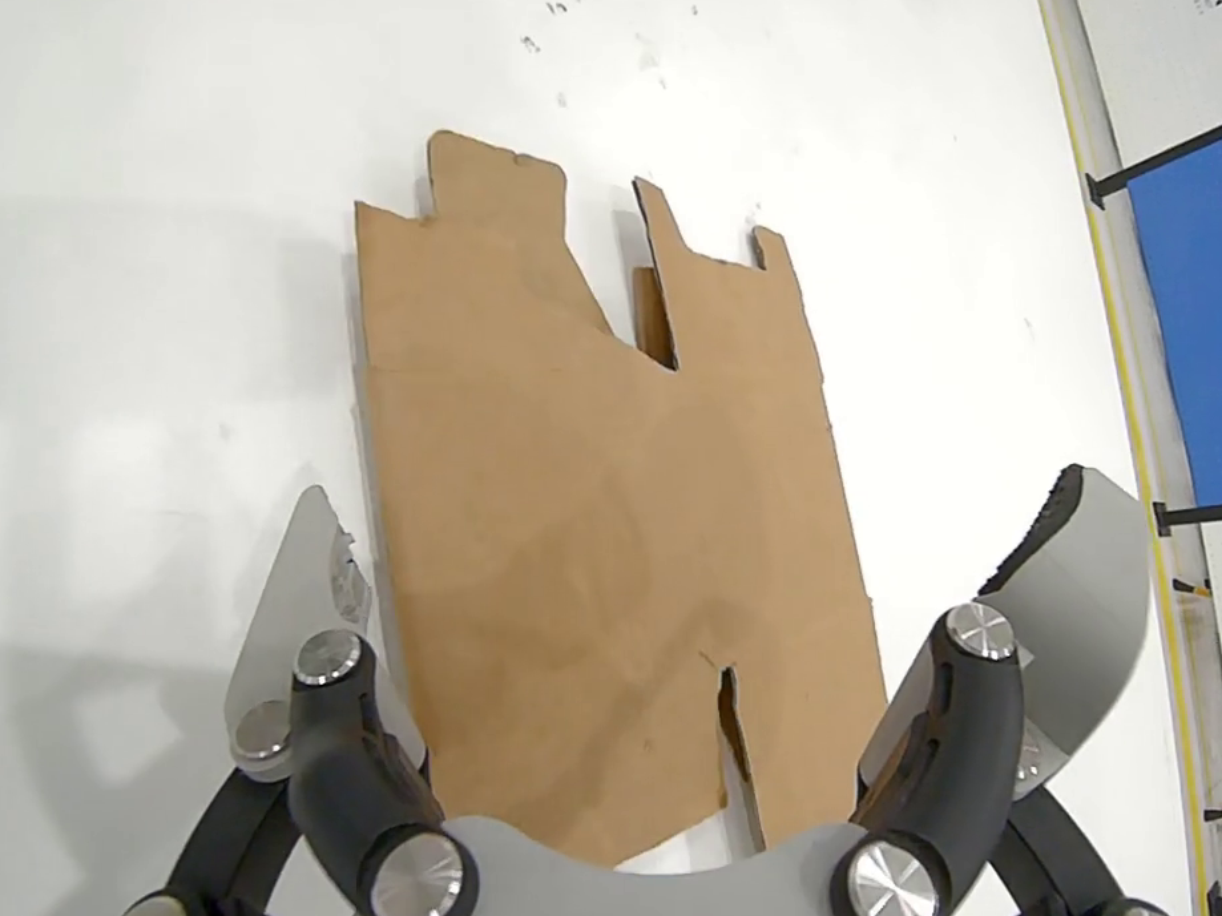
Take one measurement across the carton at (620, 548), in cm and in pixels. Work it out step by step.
True size: about 18.5 cm
Endpoints: (556, 165), (669, 837)
Size in the image = sqrt((669 - 556)^2 + (837 - 165)^2) = 681 px
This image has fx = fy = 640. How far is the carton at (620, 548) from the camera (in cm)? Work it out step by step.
Depth = focal length * true size / size in the image = 640 * 18.5 / 681 = 17.4 cm
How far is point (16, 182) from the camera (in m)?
0.112
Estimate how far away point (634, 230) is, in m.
0.200
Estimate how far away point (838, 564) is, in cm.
22.8
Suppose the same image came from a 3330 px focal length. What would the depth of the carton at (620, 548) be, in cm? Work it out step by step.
Depth = focal length * true size / size in the image = 3330 * 18.5 / 681 = 90.5 cm
